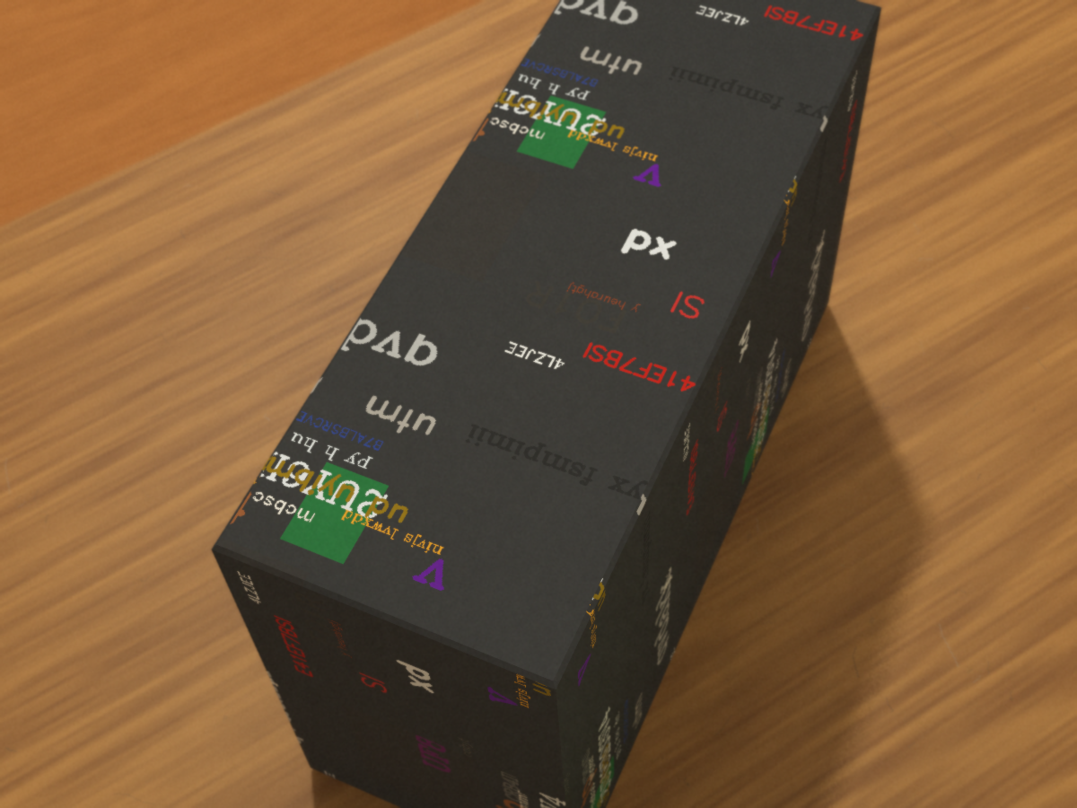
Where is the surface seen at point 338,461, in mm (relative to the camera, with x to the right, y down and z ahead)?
(-33, 9, 259)

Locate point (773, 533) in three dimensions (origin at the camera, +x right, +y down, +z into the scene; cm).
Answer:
(5.4, 3.0, 35.9)

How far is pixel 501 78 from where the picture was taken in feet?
1.454

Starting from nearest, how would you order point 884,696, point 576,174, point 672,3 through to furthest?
point 576,174, point 672,3, point 884,696

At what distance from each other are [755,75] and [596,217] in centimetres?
4.7

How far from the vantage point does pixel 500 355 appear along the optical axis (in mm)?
270

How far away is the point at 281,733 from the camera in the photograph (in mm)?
338

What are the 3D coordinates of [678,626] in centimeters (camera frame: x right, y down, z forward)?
(3.0, 4.7, 33.6)

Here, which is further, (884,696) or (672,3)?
(884,696)

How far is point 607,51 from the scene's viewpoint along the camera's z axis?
12.16 inches

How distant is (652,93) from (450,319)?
0.211ft

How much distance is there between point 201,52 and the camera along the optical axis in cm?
139.4

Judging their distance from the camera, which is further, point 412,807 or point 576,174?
point 412,807

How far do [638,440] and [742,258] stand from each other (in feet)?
0.139

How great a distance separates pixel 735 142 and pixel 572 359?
0.189ft

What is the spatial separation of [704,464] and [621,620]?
4.1 centimetres

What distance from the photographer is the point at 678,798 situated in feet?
1.069

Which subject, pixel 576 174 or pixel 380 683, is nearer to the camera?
pixel 380 683

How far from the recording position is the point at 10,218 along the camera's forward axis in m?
1.296

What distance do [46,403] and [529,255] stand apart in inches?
6.40

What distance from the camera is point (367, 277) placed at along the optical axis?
406 millimetres

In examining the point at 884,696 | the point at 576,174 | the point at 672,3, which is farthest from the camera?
the point at 884,696

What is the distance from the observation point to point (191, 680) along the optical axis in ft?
1.133
